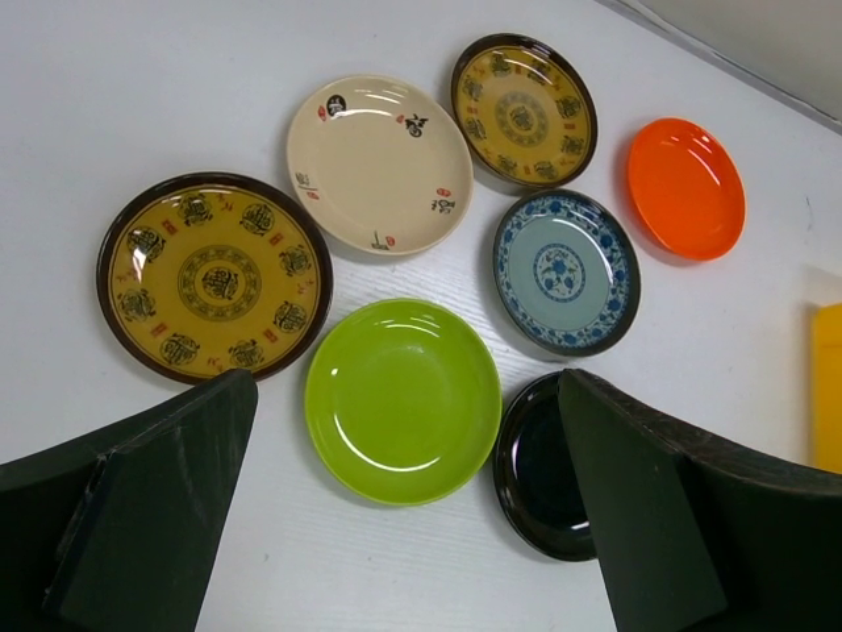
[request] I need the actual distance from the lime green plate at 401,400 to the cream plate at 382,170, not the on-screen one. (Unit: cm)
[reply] About 18.5 centimetres.
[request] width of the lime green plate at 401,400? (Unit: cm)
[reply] About 14.9 centimetres.
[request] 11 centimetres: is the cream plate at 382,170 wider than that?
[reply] Yes.
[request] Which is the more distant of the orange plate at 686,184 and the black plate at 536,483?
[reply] The orange plate.
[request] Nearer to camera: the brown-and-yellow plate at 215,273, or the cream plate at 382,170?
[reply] The brown-and-yellow plate.
